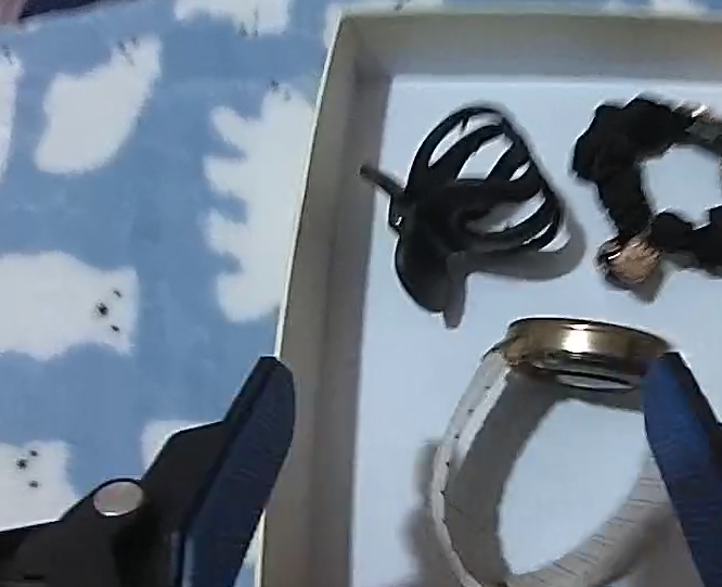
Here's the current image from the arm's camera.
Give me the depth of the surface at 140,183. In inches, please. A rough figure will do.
9
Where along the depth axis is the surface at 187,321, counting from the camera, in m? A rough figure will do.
0.21
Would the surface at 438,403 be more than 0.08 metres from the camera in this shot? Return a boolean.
True
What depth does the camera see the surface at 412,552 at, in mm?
169
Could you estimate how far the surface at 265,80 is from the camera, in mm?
247
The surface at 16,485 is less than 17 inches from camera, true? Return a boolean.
True
